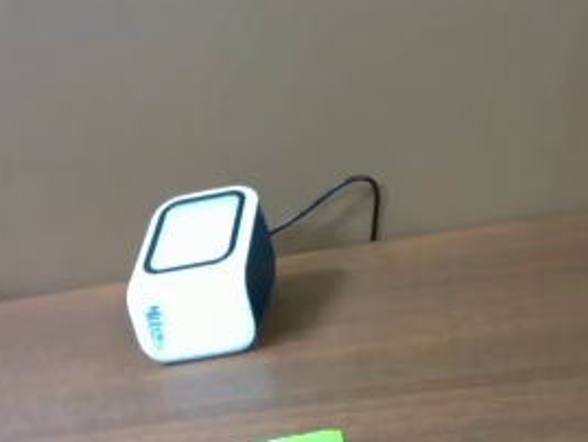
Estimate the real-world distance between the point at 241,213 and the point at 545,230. around 9.7 inches
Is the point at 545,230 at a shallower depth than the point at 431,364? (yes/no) no
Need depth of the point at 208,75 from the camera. around 24.7 inches
